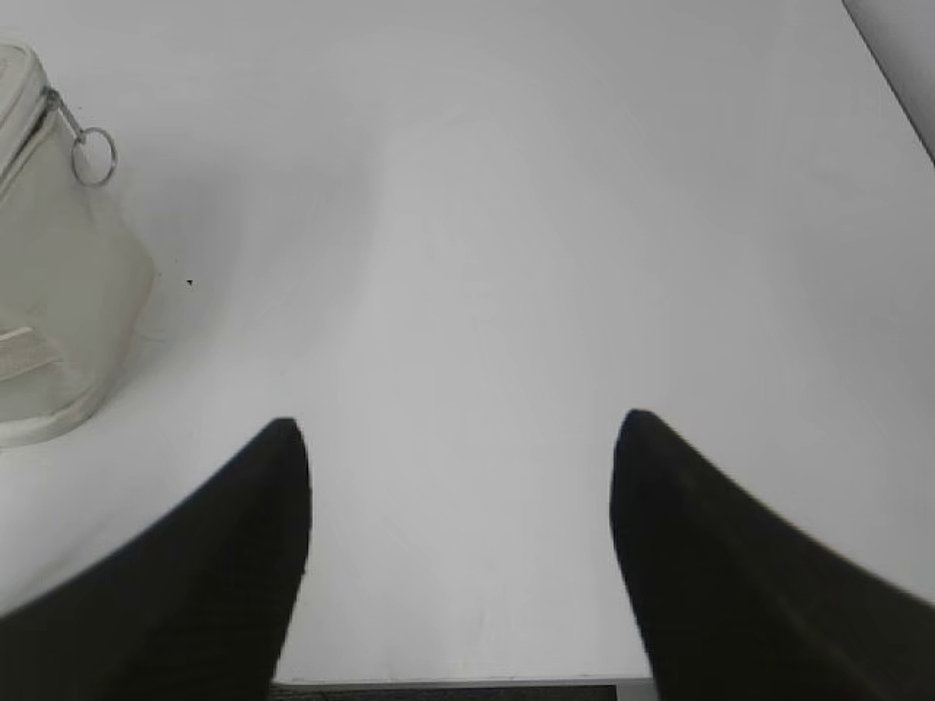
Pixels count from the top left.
sideways move needed to align with the bag at (59, 279)?
(A) left 18.6 centimetres
(B) right 18.6 centimetres
Answer: (A)
How far is it, along the gripper's heading, from the fingertips to the bag at (59, 279)?
(A) 22.3 centimetres
(B) 38.4 centimetres
Answer: (A)
